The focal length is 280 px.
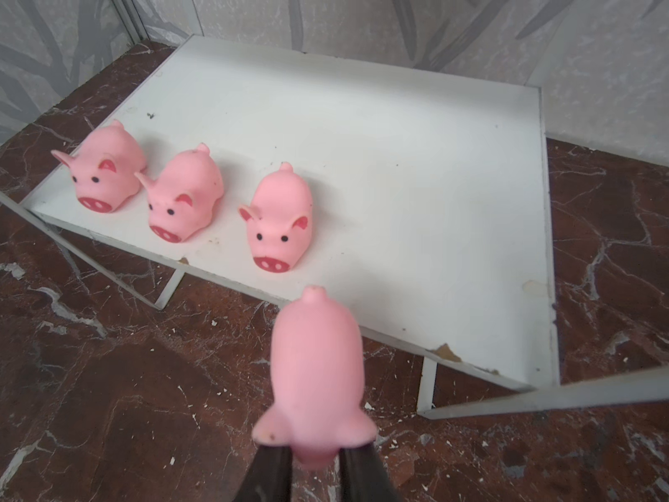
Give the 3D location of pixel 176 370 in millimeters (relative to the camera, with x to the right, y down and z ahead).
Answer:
(-157, 111, 267)

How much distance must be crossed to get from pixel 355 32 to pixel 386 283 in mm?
470

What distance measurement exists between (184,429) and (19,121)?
622 mm

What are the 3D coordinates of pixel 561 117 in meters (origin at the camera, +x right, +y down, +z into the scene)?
(0.332, -0.183, 0.445)

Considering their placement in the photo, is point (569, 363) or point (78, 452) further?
point (569, 363)

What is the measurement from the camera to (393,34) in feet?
1.457

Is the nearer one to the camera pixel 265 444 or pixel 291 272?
pixel 265 444

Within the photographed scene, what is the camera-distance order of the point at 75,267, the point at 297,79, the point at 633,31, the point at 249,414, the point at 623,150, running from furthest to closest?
the point at 623,150, the point at 633,31, the point at 75,267, the point at 249,414, the point at 297,79

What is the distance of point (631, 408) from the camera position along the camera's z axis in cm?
26.7

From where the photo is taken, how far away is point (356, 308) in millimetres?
132

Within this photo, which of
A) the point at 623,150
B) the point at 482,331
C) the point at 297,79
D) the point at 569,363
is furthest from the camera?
the point at 623,150

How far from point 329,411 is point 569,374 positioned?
0.305 metres

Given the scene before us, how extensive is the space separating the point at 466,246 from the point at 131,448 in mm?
308

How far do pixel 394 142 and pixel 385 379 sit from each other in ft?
0.649

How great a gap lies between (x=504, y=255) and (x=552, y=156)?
0.363 metres

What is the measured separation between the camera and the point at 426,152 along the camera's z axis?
180 mm

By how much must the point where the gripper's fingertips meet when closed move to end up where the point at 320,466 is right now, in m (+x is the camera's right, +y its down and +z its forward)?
(0.005, 0.004, -0.016)

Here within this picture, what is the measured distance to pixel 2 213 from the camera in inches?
13.96

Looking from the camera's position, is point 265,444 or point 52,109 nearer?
point 265,444

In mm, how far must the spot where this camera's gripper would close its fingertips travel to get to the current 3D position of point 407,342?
53

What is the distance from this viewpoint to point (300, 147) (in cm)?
18.2

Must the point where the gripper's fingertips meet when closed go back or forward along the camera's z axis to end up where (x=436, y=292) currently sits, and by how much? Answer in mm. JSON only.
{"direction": "forward", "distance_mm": 42}

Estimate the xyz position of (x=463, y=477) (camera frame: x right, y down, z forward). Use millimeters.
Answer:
(104, 172, 237)

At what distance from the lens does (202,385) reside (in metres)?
0.262

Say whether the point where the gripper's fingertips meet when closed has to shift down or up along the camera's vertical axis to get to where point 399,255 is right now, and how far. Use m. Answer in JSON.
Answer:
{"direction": "up", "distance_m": 0.049}

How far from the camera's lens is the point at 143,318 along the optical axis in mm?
290

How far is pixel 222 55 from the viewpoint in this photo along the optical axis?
235 mm
